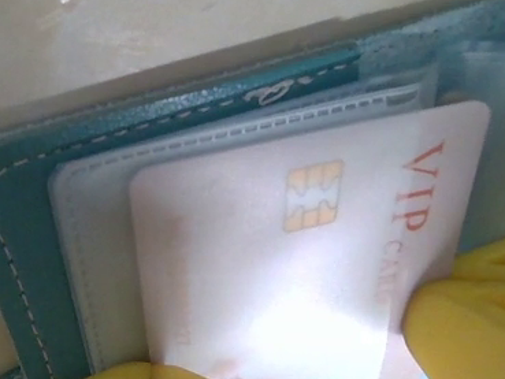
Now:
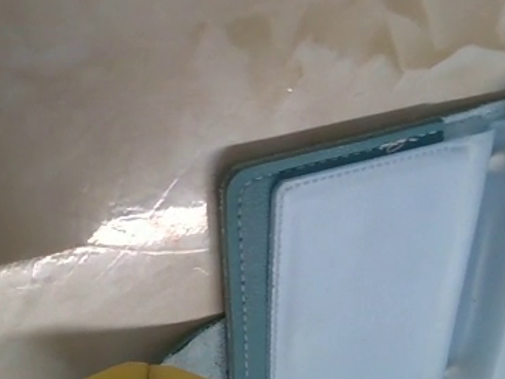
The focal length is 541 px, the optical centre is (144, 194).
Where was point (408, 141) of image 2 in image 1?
[297, 84]
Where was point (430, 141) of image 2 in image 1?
[335, 82]
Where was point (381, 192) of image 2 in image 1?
[255, 172]
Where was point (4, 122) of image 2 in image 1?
out of view
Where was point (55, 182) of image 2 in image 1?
out of view
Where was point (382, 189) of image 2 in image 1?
[257, 168]
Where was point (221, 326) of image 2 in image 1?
out of view
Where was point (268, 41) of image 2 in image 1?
out of view
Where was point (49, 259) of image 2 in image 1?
out of view
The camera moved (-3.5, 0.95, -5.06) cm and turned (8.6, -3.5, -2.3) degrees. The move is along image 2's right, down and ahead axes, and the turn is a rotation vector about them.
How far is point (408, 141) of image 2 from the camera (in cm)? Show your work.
Match in image 1: (297, 84)
Lens distortion: small
Without the rotation = (297, 84) rotated by (-8.6, 3.5, 2.3) degrees = (333, 172)
Shift in x = 333 - 408 = -75 px
Pixels from centre = 333 - 144 = 189 px
Depth = (focal length * move right - pixels from centre * move ahead) / shift = (541 * (-3.5) - 189 * (-5.06)) / (-75) = (-1893.5 - (-956.34)) / (-75) = -937.16 / (-75) = 12.5 cm
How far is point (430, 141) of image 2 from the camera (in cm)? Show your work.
Match in image 1: (335, 82)
Lens distortion: small
Without the rotation = (335, 82) rotated by (-8.6, 3.5, 2.3) degrees = (372, 171)
Shift in x = 372 - 430 = -58 px
Pixels from centre = 372 - 144 = 228 px
Depth = (focal length * move right - pixels from centre * move ahead) / shift = (541 * (-3.5) - 228 * (-5.06)) / (-58) = (-1893.5 - (-1153.68)) / (-58) = -739.82 / (-58) = 12.8 cm
